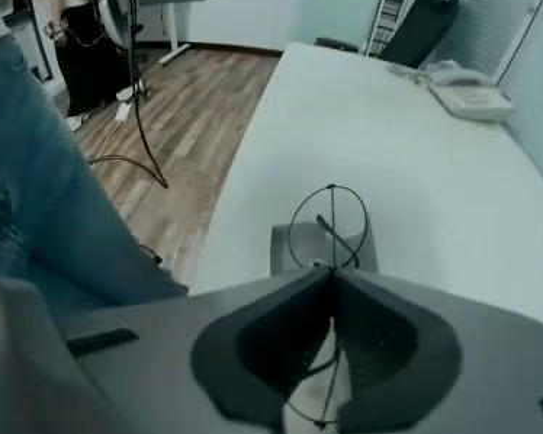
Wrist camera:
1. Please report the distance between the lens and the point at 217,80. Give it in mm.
1902
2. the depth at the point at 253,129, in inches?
12.4
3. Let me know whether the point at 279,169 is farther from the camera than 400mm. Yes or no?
No
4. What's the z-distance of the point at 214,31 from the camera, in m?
2.123
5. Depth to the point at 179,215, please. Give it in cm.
119.1
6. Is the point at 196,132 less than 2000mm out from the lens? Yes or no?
Yes
